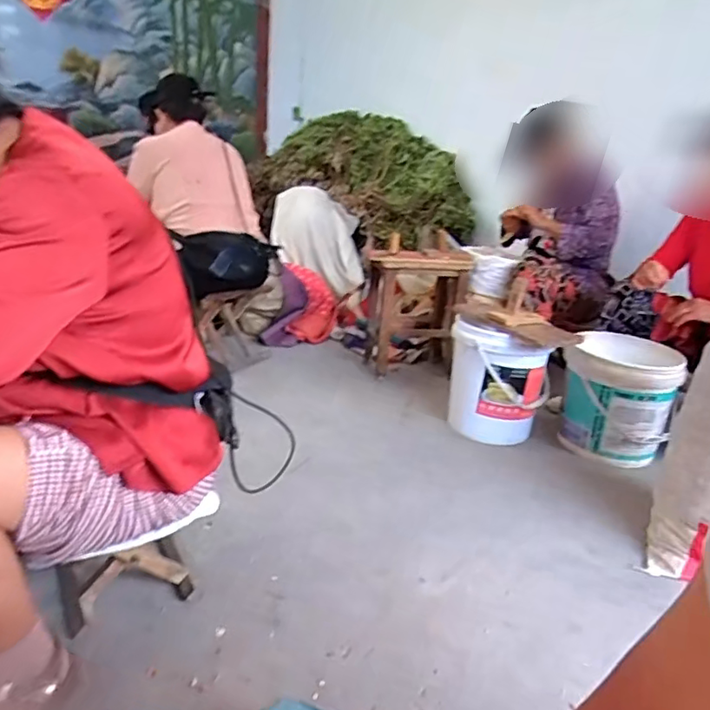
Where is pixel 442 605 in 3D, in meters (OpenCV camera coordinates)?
(0.157, 0.448, 1.017)

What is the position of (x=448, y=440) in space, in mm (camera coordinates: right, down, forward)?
(268, 244, 1611)

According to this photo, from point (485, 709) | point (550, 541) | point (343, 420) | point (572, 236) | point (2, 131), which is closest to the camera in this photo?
point (2, 131)

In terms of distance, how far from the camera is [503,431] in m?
1.627

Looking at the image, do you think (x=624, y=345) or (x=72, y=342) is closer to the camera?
(x=72, y=342)

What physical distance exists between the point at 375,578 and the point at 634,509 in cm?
68.7

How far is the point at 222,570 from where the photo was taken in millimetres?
1062

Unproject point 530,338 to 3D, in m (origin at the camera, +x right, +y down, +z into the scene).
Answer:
(0.463, -0.045, 1.465)

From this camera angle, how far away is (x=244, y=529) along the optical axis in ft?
3.832

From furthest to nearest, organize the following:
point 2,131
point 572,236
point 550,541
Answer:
point 572,236, point 550,541, point 2,131

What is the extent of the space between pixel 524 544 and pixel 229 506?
2.080 feet

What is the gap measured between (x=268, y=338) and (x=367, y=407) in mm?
661

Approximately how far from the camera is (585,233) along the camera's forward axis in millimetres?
1886

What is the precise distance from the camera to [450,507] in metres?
1.303

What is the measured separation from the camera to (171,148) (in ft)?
5.890

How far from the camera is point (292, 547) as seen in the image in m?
1.133

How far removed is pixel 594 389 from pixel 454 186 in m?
1.629

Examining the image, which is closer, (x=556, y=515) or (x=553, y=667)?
(x=553, y=667)

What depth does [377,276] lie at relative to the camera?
2.317 m

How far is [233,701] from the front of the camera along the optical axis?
2.676ft

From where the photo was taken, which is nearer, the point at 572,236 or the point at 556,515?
the point at 556,515

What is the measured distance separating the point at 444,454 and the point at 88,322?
103.9 cm

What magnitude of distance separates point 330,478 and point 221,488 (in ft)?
0.821
